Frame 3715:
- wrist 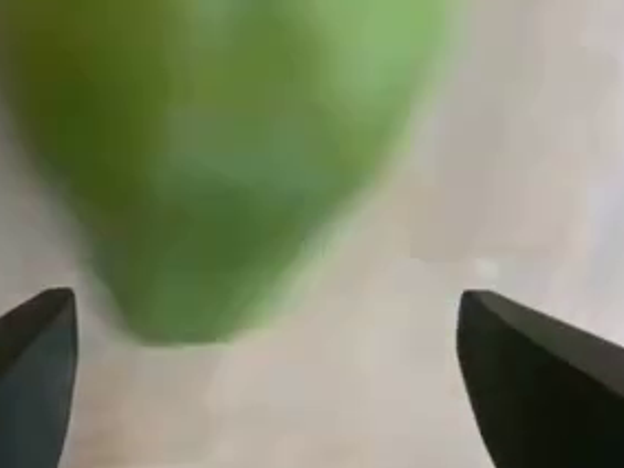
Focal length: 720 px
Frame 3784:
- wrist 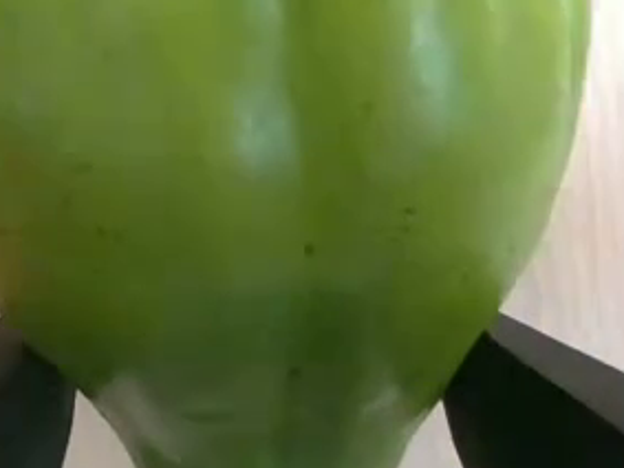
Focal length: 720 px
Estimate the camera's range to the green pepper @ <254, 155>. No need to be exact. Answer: 0.06 metres
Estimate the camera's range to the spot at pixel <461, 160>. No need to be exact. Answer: 0.07 metres
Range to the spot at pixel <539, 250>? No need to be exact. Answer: 0.16 metres
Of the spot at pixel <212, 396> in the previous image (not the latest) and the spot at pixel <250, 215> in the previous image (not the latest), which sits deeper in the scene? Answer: The spot at pixel <212, 396> in the previous image (not the latest)
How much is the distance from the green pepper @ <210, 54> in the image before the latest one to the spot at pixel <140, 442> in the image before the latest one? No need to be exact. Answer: 0.12 metres
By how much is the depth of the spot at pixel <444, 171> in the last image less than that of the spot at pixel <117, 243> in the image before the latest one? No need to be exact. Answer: 0.09 metres
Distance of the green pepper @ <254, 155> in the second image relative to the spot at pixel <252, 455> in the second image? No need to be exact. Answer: 0.04 metres
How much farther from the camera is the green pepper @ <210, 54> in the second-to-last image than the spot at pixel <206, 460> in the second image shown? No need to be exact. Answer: 0.06 metres
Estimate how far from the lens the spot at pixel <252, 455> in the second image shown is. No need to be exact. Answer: 0.09 metres
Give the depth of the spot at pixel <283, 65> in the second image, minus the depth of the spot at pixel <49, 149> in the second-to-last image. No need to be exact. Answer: -0.08 metres
